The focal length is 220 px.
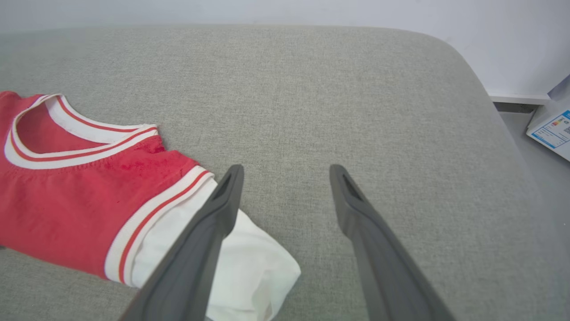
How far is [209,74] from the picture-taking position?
257 mm

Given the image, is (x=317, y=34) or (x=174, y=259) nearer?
(x=174, y=259)

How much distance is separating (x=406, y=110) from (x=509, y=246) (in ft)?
0.483

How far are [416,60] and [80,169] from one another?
37.8 cm

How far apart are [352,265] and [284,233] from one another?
5.5 centimetres

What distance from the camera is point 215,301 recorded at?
0.437ft

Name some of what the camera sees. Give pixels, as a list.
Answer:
- labelled sheet [551, 129]

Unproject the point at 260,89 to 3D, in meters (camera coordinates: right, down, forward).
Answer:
(-0.027, -0.079, 0.242)

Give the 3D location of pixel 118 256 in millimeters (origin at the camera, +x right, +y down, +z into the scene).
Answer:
(-103, 60, 132)

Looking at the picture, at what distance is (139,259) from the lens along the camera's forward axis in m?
0.133

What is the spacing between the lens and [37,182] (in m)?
0.162

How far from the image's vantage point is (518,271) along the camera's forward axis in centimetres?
15.8

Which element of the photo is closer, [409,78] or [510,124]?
[409,78]

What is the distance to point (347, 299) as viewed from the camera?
150 mm

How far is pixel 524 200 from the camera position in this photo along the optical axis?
0.615ft

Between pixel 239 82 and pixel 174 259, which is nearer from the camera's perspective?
pixel 174 259

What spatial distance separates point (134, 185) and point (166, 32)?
10.60 inches

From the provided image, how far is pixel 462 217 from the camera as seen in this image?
0.178 metres
